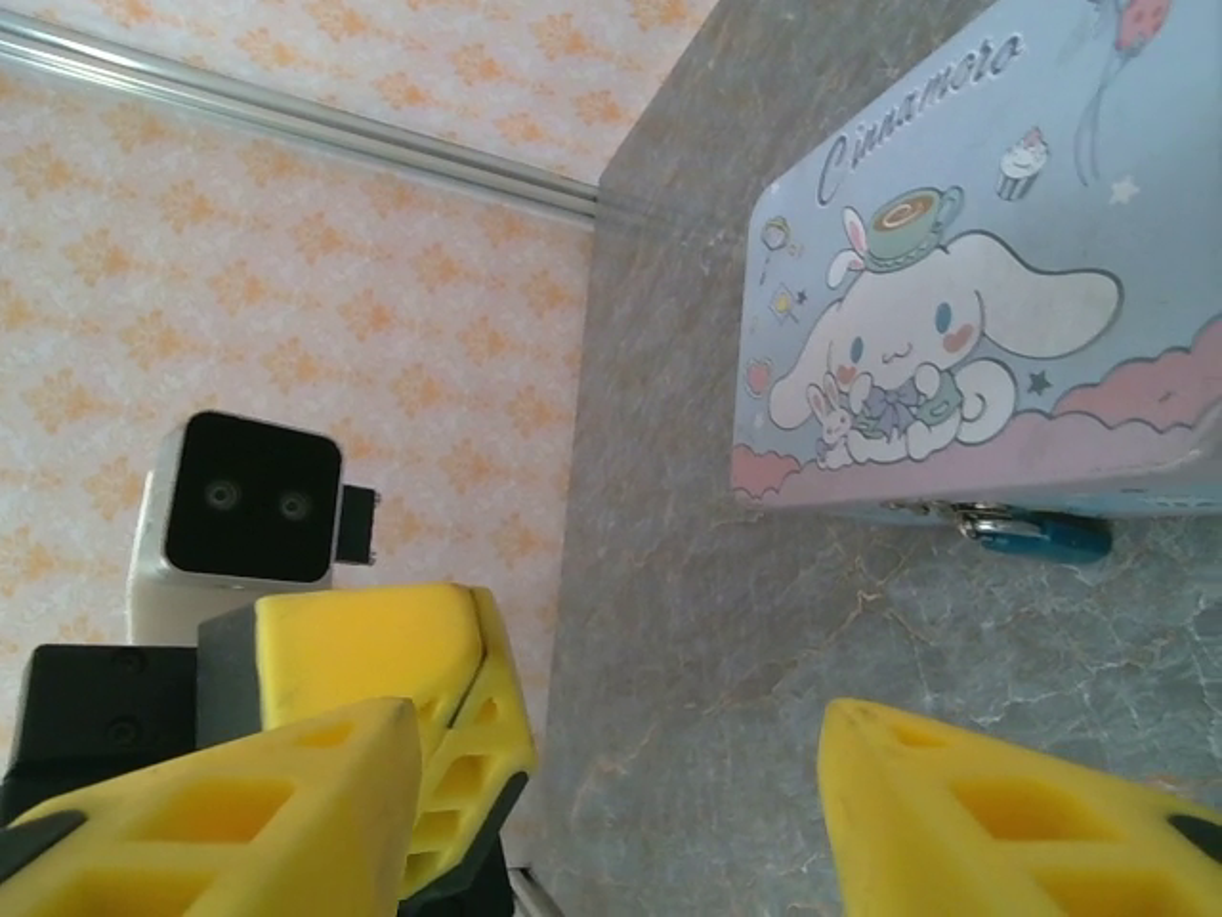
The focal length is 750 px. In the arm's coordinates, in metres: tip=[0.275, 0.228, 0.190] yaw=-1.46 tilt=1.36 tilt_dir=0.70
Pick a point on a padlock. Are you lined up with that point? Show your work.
Padlock: pixel (1032, 537)
Going straight down, the gripper lands: right of the picture
Gap right in the picture ~ -0.051 m
Gap up in the picture ~ 0.066 m
Picture right, in the arm's axes = (cos(yaw), sin(yaw)) = (cos(-1.46), sin(-1.46)) = (0.111, -0.994)
Picture up, in the arm's axes = (-sin(yaw), cos(yaw)) = (0.994, 0.111)
Move = gap right * picture right + gap up * picture up = -0.051 * (0.111, -0.994) + 0.066 * (0.994, 0.111) = (0.060, 0.058) m
Target = tip + move = (0.275, 0.228) + (0.060, 0.058) = (0.335, 0.286) m
Distance to move = sqrt(0.060**2 + 0.058**2) = 0.083 m
Lined up (within 0.02 m)? 0.083 >= 0.02, so no
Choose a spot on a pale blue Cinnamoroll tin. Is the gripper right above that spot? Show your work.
Pale blue Cinnamoroll tin: pixel (974, 308)
Going straight down, the gripper lands: right of the picture
Gap right in the picture ~ -0.012 m
Gap up in the picture ~ 0.106 m
Picture right, in the arm's axes = (cos(yaw), sin(yaw)) = (cos(-1.46), sin(-1.46)) = (0.111, -0.994)
Picture up, in the arm's axes = (-sin(yaw), cos(yaw)) = (0.994, 0.111)
Move = gap right * picture right + gap up * picture up = -0.012 * (0.111, -0.994) + 0.106 * (0.994, 0.111) = (0.104, 0.024) m
Target = tip + move = (0.275, 0.228) + (0.104, 0.024) = (0.379, 0.252) m
Distance to move = sqrt(0.104**2 + 0.024**2) = 0.107 m
Lined up (within 0.02 m)? 0.107 >= 0.02, so no
